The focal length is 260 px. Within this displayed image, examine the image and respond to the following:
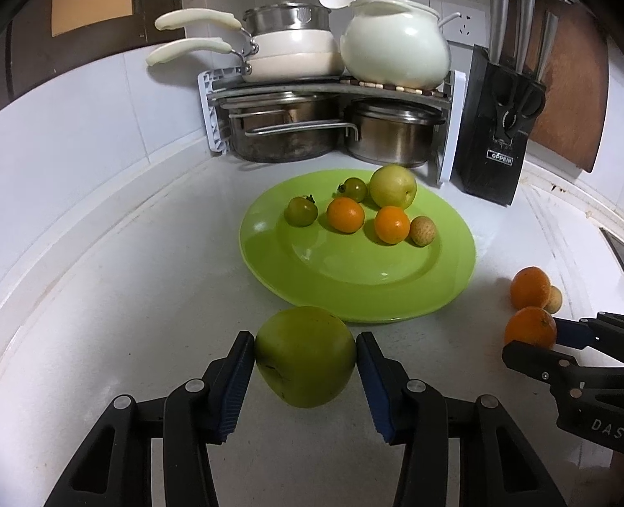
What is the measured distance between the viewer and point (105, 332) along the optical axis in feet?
0.540

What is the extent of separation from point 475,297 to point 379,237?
102mm

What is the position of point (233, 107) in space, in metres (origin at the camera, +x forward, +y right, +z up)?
(0.332, -0.116, 0.222)

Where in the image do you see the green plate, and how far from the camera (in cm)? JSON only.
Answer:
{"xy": [350, 293], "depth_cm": 18.0}

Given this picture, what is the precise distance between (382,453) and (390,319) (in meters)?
0.083

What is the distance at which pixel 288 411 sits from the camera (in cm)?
12.9

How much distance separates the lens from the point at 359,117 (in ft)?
1.144

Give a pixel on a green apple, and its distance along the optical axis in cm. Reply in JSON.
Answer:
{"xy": [306, 356], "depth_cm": 9.8}

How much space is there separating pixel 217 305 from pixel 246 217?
0.092 metres

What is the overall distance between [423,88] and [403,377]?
34.4 centimetres

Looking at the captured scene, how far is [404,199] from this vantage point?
250 millimetres

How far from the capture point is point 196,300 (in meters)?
0.193

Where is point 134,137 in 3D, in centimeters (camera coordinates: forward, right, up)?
(29.4, -26.6, 18.3)

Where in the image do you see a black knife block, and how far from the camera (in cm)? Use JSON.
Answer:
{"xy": [488, 176], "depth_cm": 29.1}

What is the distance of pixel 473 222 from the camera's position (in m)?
0.268

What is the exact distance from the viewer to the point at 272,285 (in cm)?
17.7

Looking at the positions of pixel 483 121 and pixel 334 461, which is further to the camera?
pixel 483 121

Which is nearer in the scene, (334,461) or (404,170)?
(334,461)

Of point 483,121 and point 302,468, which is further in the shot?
point 483,121

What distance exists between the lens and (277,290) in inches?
6.80

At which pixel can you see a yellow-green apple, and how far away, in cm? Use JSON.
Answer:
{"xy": [393, 185], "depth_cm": 24.4}

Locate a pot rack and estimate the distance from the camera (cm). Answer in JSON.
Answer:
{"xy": [364, 90], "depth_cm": 27.6}
